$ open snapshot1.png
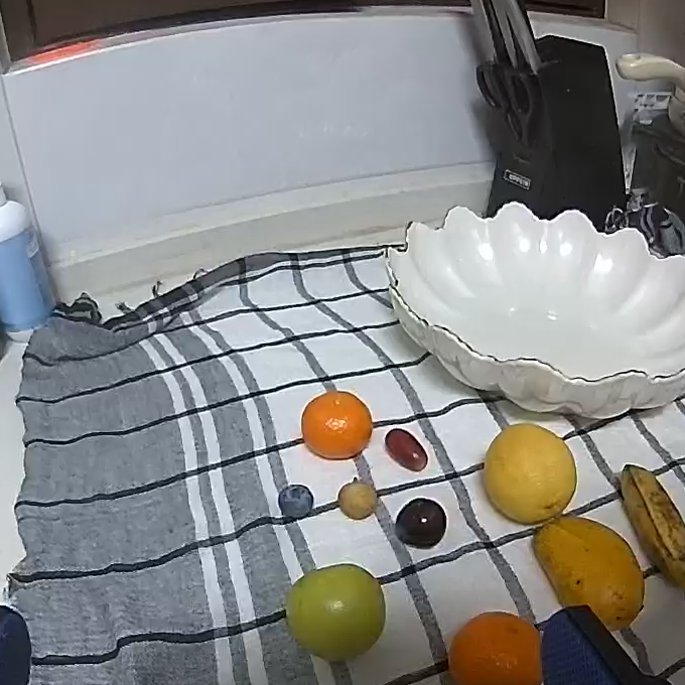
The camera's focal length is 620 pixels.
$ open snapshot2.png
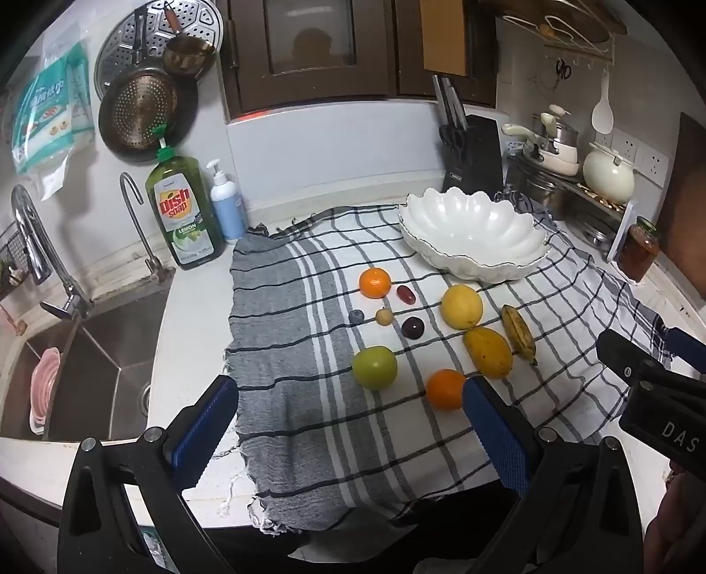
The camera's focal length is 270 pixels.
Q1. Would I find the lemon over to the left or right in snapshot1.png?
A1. Right.

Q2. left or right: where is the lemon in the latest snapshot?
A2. Right.

